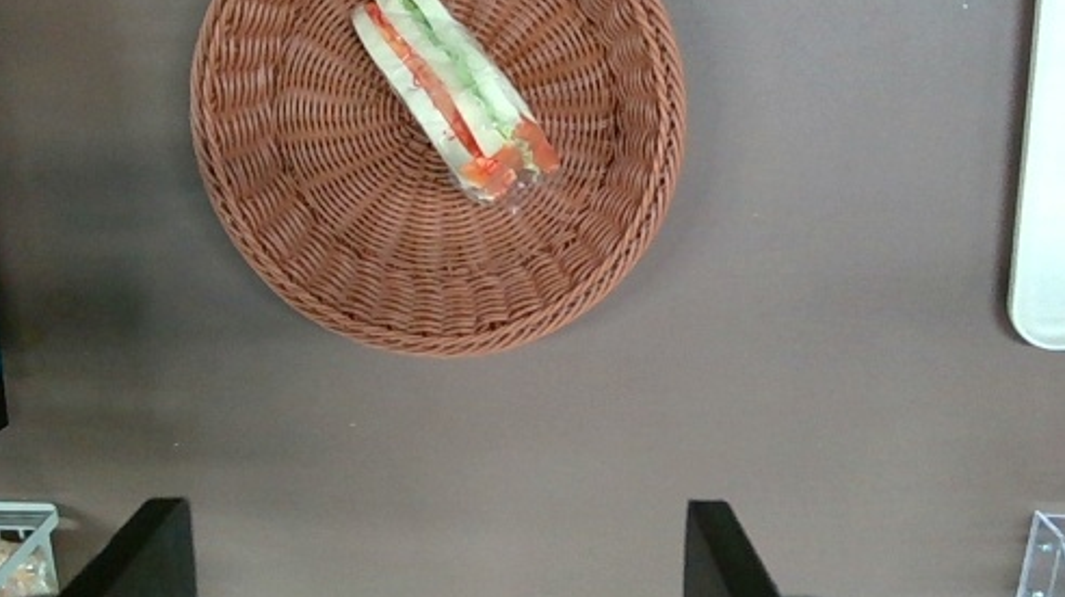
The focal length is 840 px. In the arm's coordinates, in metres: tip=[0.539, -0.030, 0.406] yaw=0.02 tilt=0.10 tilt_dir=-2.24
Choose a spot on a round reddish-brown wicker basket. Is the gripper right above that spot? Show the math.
Round reddish-brown wicker basket: at (336, 200)
Spot straight below the gripper: (522, 178)
Offset right in the picture: about -0.121 m
Offset up in the picture: about -0.013 m
Picture right, in the arm's axes = (cos(yaw), sin(yaw)) = (cos(0.02), sin(0.02)) = (1.000, 0.020)
Picture up, in the arm's axes = (-sin(yaw), cos(yaw)) = (-0.020, 1.000)
Move = offset right * picture right + offset up * picture up = -0.121 * (1.000, 0.020) + (-0.013) * (-0.020, 1.000) = (-0.121, -0.015) m
Target = tip + move = (0.539, -0.030) + (-0.121, -0.015) = (0.418, -0.045) m
Distance to move = sqrt((-0.121)^2 + (-0.015)^2) = 0.122 m
Lined up (within 0.02 m)? 0.122 >= 0.02, so no
